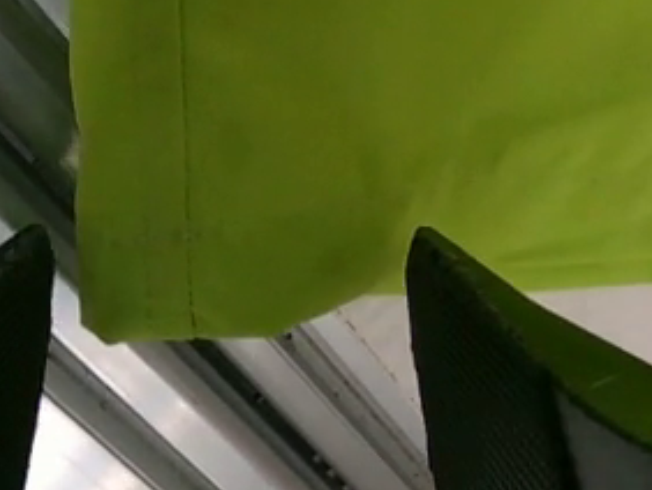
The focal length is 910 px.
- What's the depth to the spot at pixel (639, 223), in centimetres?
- It's 18.1 centimetres away.
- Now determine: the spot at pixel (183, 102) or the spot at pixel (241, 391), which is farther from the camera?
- Probably the spot at pixel (241, 391).
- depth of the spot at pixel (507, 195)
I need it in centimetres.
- About 16.8 centimetres from the camera.
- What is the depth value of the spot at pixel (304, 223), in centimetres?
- Roughly 15.6 centimetres from the viewpoint.
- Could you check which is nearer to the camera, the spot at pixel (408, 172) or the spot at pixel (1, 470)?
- The spot at pixel (1, 470) is closest.
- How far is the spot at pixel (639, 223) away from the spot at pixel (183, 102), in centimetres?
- It's about 9.3 centimetres.
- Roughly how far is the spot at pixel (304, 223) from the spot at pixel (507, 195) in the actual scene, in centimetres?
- Best guess: 3.9 centimetres.
